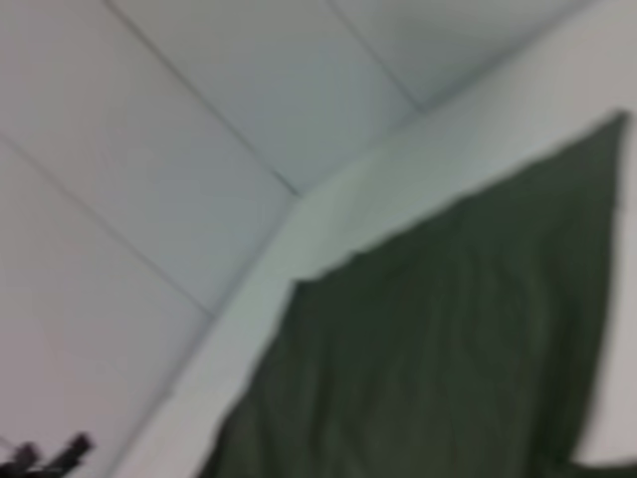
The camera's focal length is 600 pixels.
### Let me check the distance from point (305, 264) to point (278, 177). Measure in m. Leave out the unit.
0.523

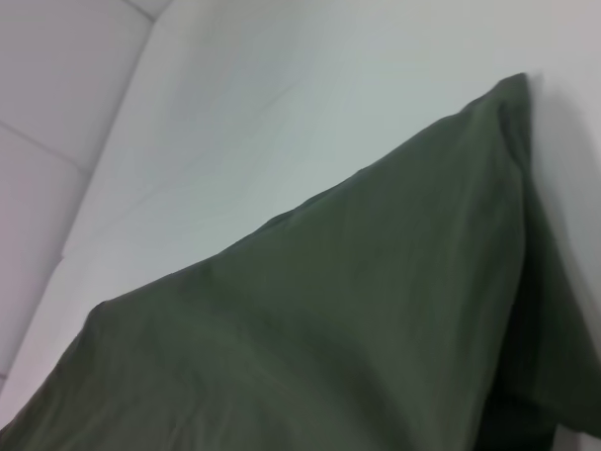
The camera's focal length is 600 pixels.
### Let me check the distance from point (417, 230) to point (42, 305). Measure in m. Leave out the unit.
0.803

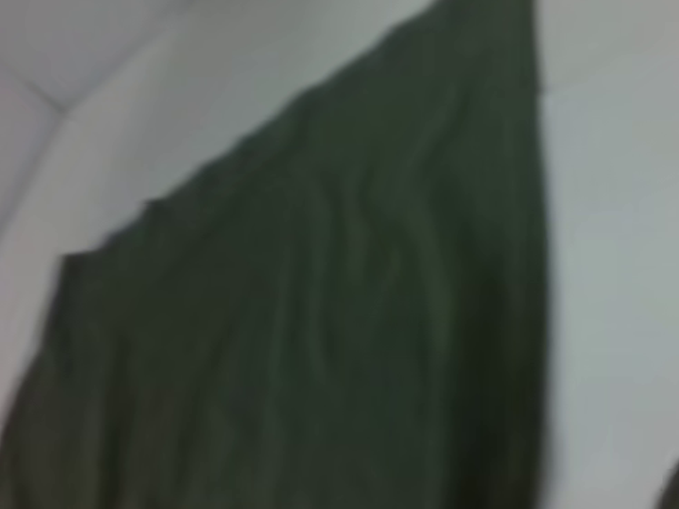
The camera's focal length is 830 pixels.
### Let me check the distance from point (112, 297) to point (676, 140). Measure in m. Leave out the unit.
0.471

